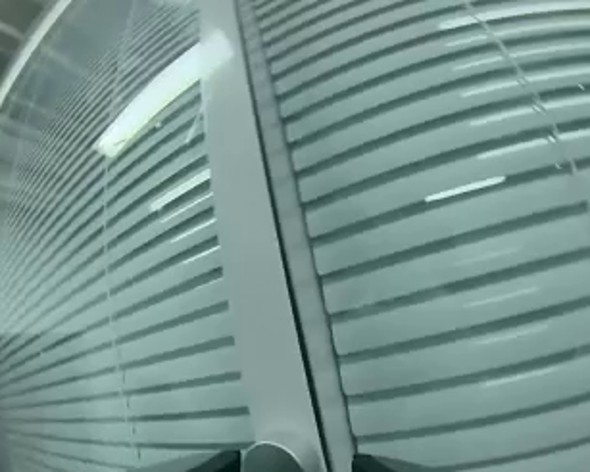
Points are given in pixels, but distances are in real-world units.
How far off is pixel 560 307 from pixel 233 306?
0.15 m

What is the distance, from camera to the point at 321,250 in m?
0.15

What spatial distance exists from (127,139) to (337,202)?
23.6cm

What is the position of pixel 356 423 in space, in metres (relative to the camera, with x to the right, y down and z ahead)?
(0.031, 0.090, 0.120)

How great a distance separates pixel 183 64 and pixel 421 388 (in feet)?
1.07

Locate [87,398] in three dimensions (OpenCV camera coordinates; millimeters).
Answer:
(-215, 149, 225)

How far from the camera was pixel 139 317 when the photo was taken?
0.690ft

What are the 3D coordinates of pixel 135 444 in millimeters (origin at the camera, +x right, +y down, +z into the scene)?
(-140, 167, 184)

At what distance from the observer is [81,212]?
0.957ft

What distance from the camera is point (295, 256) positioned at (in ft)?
0.52

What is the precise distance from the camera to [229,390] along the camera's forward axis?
0.523 ft

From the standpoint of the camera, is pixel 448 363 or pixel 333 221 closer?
pixel 448 363

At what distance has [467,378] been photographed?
108 millimetres

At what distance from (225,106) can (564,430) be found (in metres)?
0.25

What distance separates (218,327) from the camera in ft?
0.57

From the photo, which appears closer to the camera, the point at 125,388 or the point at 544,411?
the point at 544,411

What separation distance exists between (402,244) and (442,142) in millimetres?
59

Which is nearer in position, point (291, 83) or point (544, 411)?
point (544, 411)

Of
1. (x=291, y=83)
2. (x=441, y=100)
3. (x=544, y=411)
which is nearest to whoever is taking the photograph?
(x=544, y=411)

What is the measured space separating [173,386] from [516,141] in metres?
0.26

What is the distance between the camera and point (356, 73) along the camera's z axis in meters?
0.18

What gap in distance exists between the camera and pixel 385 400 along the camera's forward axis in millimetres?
120

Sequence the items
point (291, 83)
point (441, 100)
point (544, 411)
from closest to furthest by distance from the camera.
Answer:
point (544, 411) < point (441, 100) < point (291, 83)
